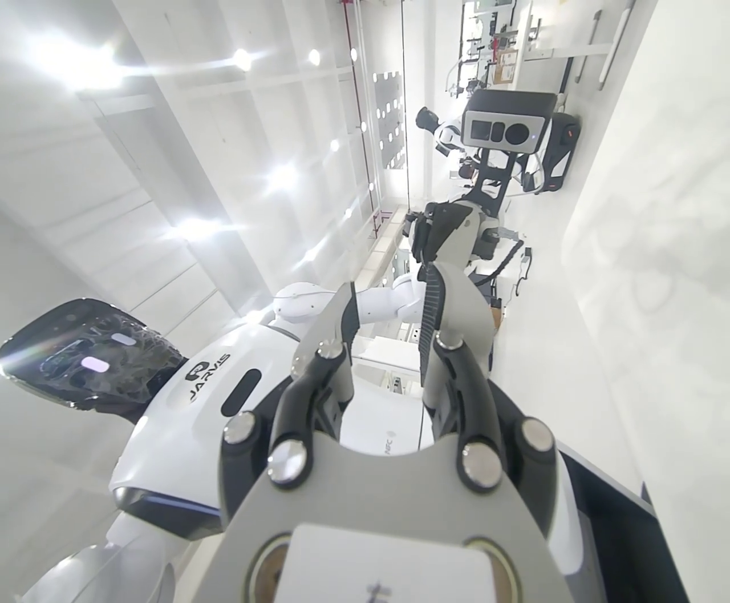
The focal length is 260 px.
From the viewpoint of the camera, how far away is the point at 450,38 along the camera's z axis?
4.97 metres

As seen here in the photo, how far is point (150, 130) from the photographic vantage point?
3046 mm

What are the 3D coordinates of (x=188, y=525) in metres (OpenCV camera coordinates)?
(-0.232, 0.284, 0.296)

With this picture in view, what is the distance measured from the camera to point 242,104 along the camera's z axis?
12.254ft

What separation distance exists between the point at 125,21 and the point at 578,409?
216.89 inches

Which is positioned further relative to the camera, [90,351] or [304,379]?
[90,351]

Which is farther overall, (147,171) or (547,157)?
(147,171)

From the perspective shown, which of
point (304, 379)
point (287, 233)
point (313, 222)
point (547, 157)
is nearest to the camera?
point (304, 379)

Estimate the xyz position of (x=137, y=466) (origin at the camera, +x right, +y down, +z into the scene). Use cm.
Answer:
(-29.9, 22.0, 30.4)

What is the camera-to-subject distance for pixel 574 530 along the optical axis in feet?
0.94

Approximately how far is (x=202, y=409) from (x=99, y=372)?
0.684 ft

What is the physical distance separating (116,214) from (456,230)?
4233 millimetres

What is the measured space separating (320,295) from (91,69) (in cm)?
409.6

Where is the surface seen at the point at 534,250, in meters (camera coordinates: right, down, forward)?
(1.815, -0.382, 3.110)

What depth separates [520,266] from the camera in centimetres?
363.6

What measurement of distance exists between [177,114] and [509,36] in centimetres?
529.1

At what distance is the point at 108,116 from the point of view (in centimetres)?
273.3

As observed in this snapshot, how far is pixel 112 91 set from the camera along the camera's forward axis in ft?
8.91

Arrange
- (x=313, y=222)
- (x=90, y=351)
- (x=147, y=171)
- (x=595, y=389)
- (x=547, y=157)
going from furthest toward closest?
(x=313, y=222) → (x=147, y=171) → (x=547, y=157) → (x=595, y=389) → (x=90, y=351)

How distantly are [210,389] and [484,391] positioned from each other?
1.386ft

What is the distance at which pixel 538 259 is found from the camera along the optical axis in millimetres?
2950

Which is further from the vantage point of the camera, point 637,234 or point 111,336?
point 111,336

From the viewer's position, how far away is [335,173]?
560.9 centimetres
